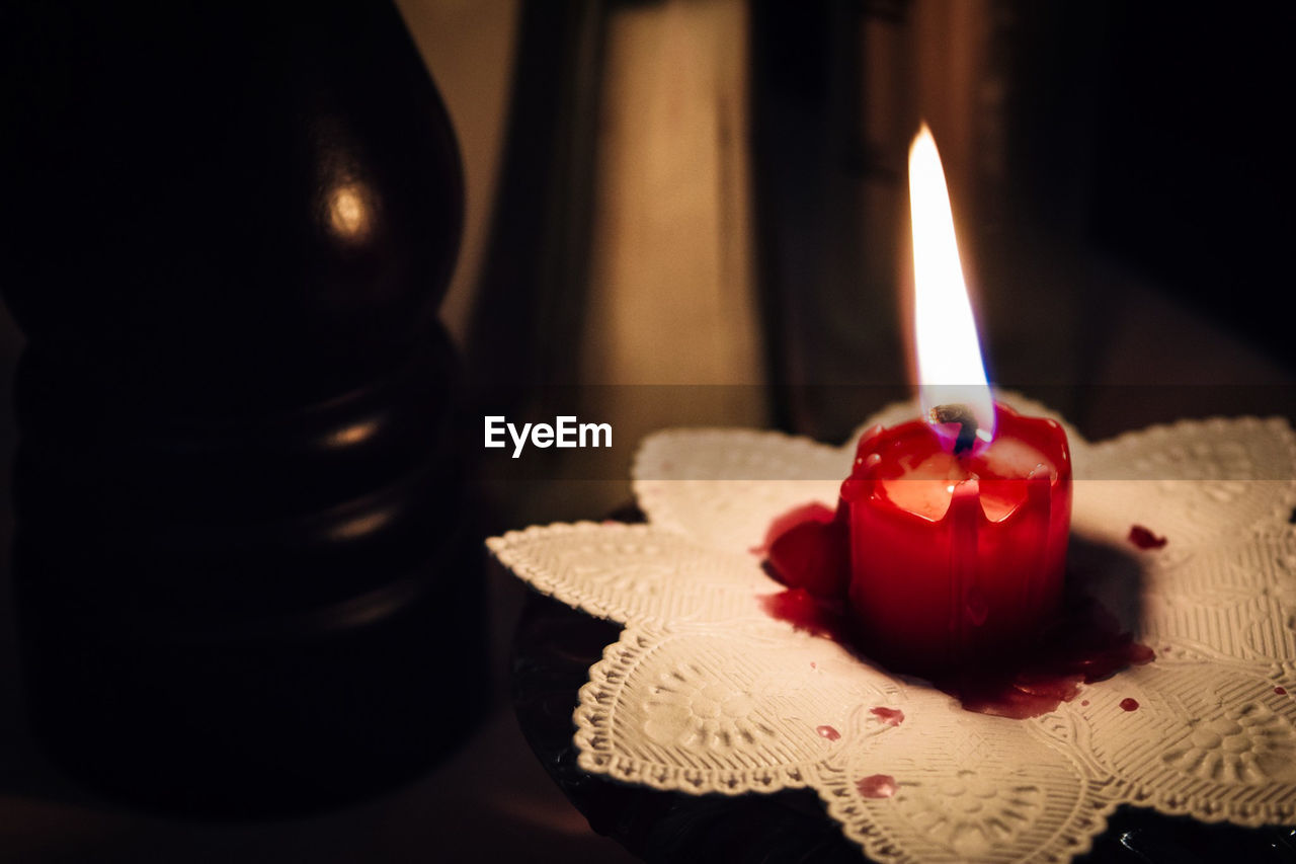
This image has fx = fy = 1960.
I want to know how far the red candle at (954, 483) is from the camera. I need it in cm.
19.1 cm
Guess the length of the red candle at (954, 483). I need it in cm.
5.2 cm
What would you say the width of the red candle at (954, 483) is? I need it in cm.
2.2 cm
